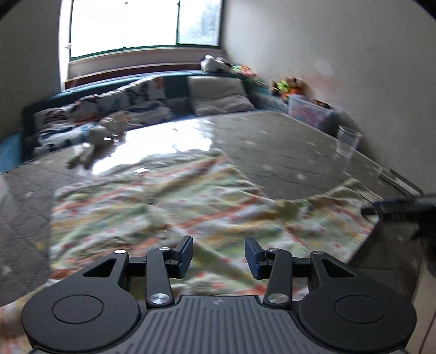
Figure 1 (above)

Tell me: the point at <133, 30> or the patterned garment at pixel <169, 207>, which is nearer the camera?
Measured from the camera, the closer of the point at <133, 30> and the patterned garment at pixel <169, 207> is the patterned garment at pixel <169, 207>.
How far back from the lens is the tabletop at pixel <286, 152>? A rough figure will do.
The distance between the lens and the tabletop at pixel <286, 152> is 0.47m.
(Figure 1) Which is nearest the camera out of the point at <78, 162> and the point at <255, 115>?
Of the point at <78, 162> and the point at <255, 115>, the shallower in depth is the point at <78, 162>.
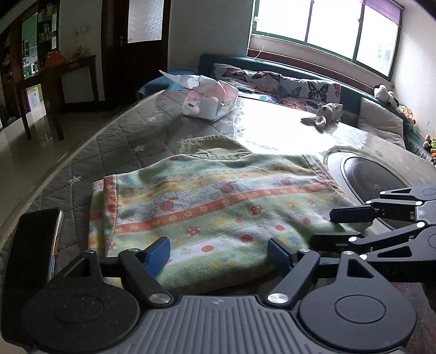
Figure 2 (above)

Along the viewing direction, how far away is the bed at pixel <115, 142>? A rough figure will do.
The camera is separated from the bed at pixel <115, 142> by 0.32m.
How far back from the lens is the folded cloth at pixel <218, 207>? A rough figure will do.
The folded cloth at pixel <218, 207> is at a depth of 0.20m.
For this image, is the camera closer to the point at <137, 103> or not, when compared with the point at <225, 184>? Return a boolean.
false
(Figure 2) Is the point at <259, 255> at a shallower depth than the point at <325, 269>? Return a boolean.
false
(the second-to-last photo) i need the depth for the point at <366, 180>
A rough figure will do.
The estimated depth of the point at <366, 180> from the camera is 0.40m.
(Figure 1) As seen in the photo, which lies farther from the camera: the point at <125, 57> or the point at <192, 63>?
Out of the point at <125, 57> and the point at <192, 63>, the one further from the camera is the point at <192, 63>.
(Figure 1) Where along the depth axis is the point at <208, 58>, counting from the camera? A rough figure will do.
Relative to the camera, the point at <208, 58> sits at a depth of 1.81m.
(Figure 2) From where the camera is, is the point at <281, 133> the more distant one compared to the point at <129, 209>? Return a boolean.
true
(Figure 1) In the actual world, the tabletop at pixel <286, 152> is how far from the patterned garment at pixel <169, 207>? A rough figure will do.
Measured point to point, the tabletop at pixel <286, 152> and the patterned garment at pixel <169, 207> are 0.32m apart.
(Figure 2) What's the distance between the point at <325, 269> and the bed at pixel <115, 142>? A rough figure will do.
The vector from the point at <325, 269> to the bed at pixel <115, 142> has a length of 0.36m.
